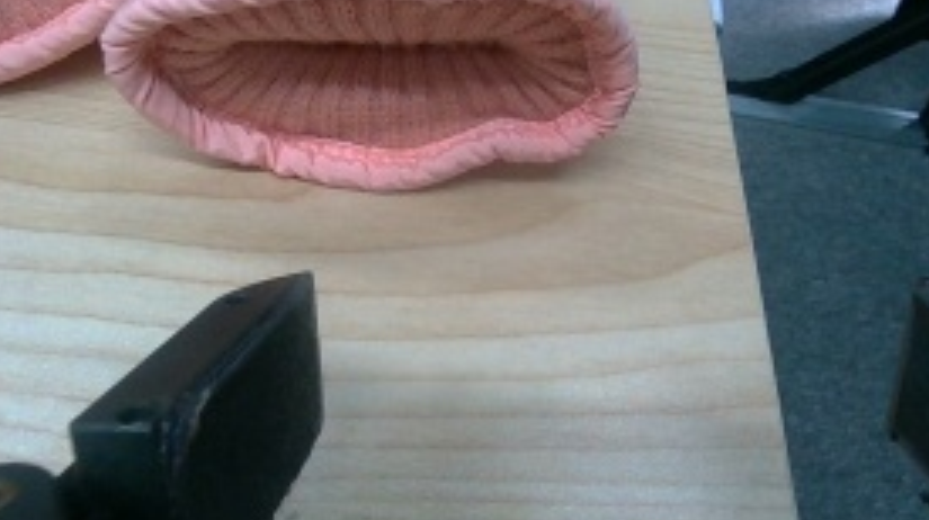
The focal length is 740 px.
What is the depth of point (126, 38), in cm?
12.8
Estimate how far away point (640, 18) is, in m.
0.22
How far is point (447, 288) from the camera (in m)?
0.15
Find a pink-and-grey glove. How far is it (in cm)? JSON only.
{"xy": [366, 35], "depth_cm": 13.6}
